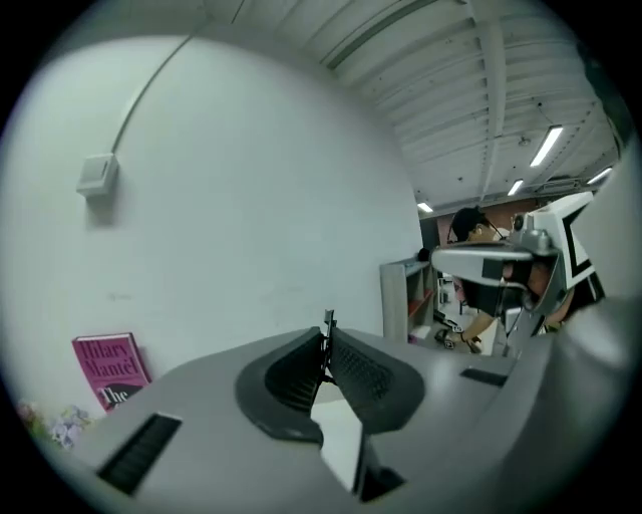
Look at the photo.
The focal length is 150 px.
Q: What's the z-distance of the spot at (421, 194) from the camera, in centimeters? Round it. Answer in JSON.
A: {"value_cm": 337}
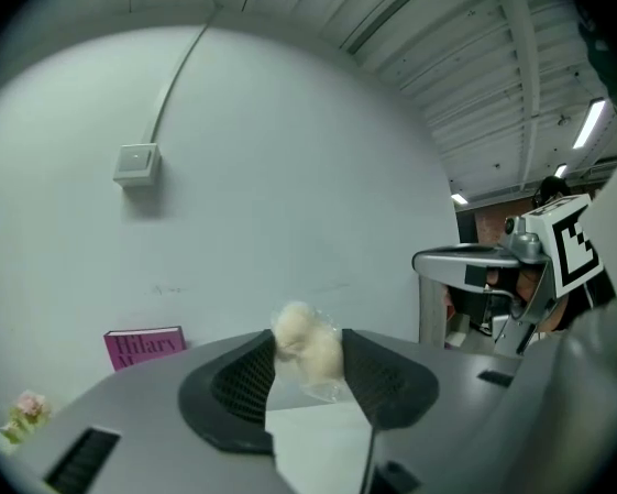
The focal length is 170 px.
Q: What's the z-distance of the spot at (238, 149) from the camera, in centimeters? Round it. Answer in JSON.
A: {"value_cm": 37}
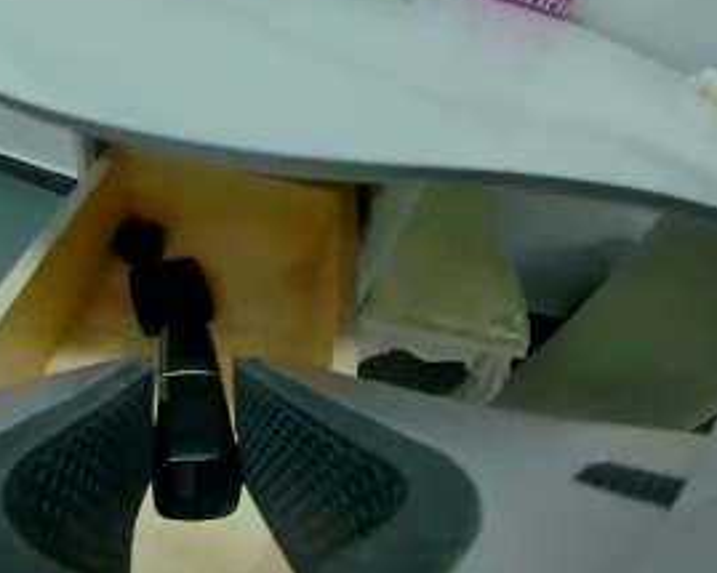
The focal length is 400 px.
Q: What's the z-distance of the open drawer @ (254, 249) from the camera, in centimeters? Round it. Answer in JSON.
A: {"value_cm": 39}
